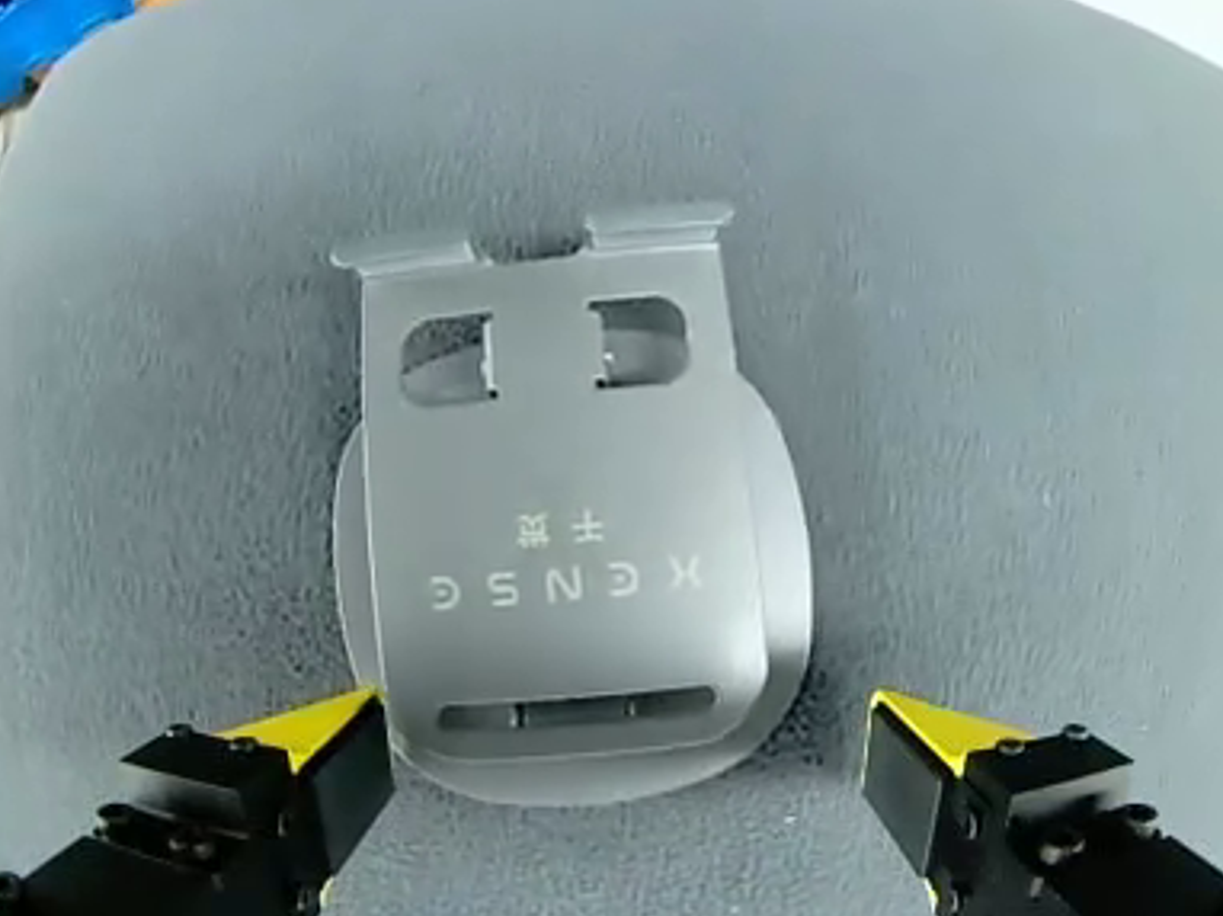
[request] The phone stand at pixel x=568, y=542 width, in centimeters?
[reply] About 8 centimeters.
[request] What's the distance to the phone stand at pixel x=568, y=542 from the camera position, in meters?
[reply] Somewhere near 0.10 meters.
